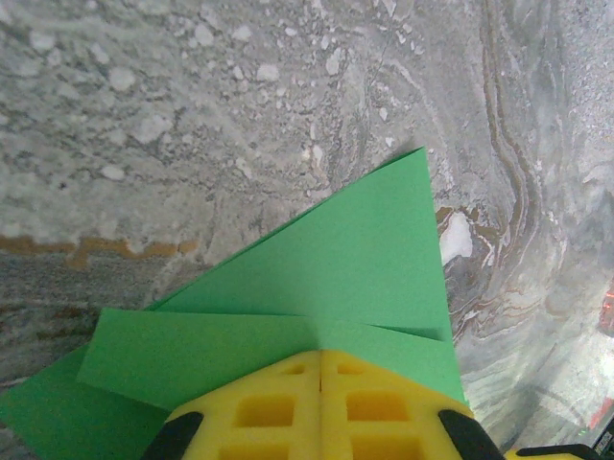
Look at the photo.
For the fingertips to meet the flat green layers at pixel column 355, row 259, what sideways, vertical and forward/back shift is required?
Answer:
right 0.9 cm / up 2.6 cm / forward 1.0 cm
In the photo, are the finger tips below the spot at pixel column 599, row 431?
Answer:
no
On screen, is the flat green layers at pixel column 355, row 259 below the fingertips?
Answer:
no
